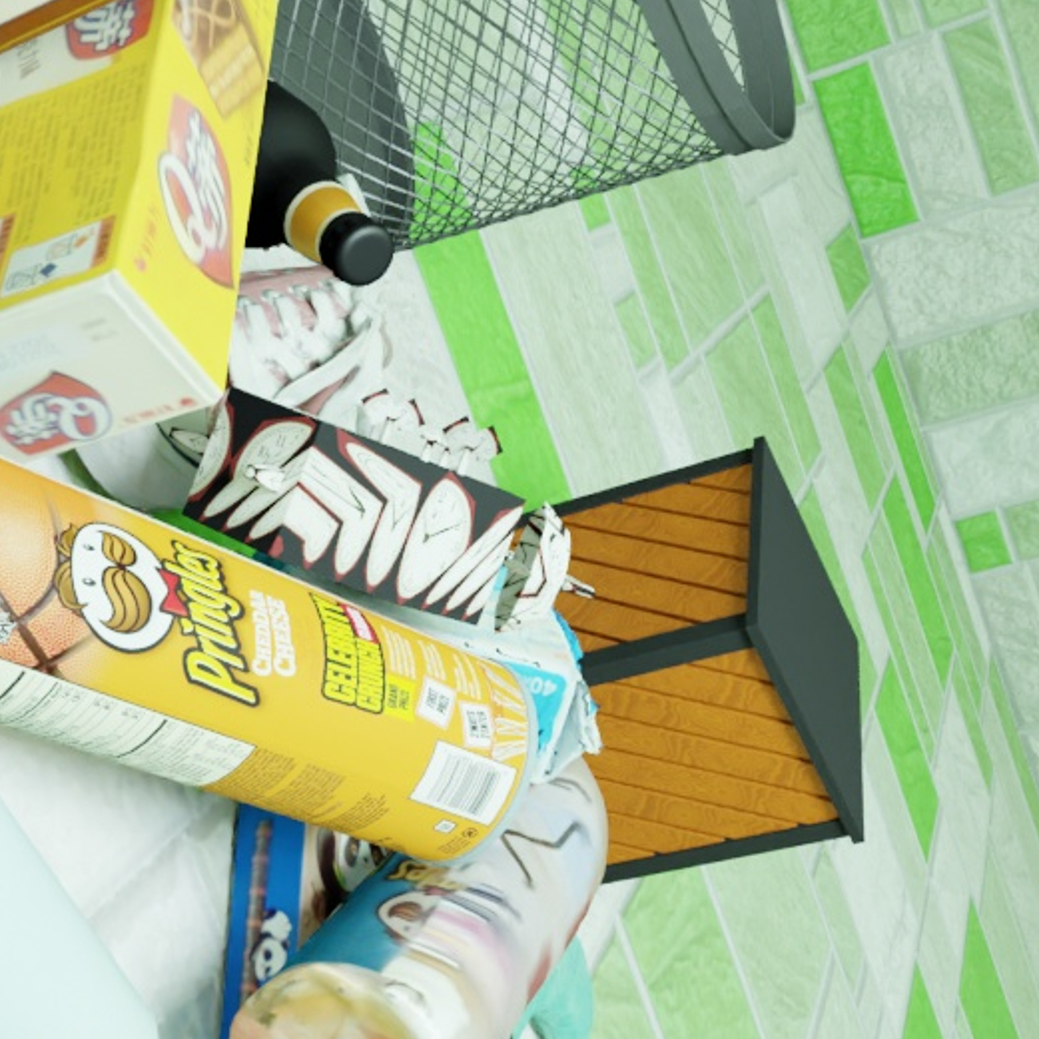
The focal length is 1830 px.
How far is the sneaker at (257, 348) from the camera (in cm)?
73.2
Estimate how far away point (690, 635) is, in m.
0.828
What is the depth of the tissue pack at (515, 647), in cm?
71.2
